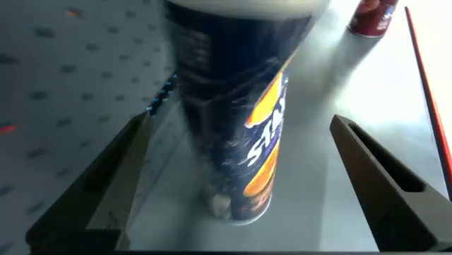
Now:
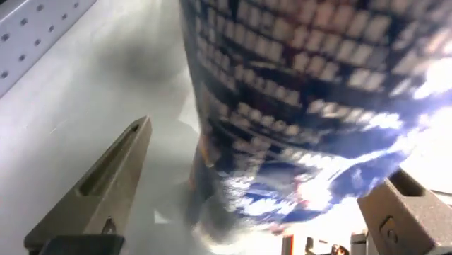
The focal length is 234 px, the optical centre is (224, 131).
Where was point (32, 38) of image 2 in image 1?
hidden
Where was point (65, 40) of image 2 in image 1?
hidden
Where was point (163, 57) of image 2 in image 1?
[299, 122]
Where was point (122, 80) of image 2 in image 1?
hidden
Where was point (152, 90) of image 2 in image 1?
[298, 153]
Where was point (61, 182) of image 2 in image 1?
[242, 234]
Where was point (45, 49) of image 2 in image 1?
hidden
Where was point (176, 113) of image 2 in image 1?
[325, 176]
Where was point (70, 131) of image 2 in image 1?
hidden
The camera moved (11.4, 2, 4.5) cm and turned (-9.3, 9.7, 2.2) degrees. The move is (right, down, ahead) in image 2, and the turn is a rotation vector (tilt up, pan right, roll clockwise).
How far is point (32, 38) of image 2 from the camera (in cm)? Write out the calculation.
In image 1: hidden, so can't triangulate
Estimated depth ≈ 24.7 cm
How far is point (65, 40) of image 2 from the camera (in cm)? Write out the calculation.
In image 1: hidden, so can't triangulate
Estimated depth ≈ 27.1 cm
